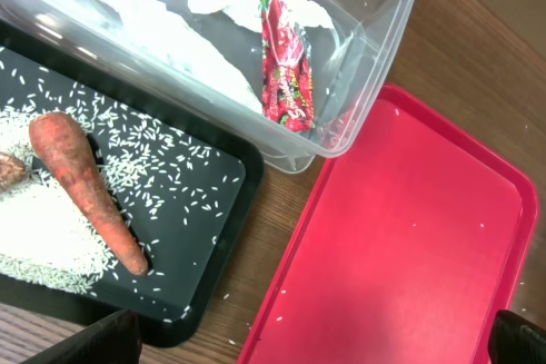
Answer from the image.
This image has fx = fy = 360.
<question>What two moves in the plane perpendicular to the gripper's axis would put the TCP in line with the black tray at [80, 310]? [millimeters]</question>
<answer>left: 195 mm, down: 138 mm</answer>
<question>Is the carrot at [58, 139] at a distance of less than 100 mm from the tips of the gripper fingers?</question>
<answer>no</answer>
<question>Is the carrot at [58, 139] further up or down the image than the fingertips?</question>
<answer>up</answer>
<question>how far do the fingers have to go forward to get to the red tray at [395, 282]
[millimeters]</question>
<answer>259 mm</answer>
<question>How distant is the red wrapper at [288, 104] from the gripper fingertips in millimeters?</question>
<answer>295 mm</answer>
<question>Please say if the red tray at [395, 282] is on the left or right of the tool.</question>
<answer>right</answer>
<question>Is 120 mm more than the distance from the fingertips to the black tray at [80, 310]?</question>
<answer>no</answer>
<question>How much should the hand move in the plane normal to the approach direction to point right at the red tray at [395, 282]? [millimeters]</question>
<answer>right: 89 mm, down: 191 mm</answer>
